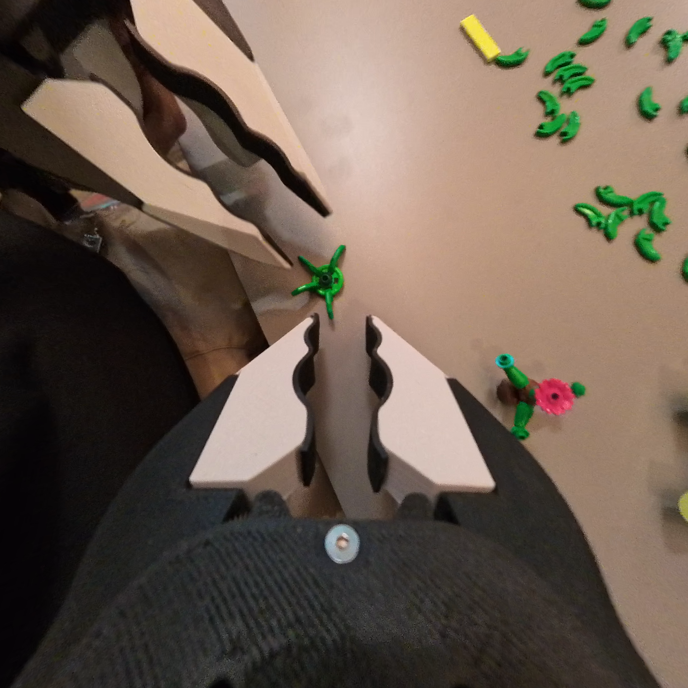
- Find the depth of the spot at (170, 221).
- around 4.7 in
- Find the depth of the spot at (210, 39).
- around 4.3 in
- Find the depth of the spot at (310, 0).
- around 7.7 in
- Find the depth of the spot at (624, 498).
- around 5.7 in
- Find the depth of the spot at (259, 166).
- around 7.3 in
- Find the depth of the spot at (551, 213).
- around 6.5 in
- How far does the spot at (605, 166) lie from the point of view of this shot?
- around 6.5 in
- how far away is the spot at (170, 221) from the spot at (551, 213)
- around 7.8 in
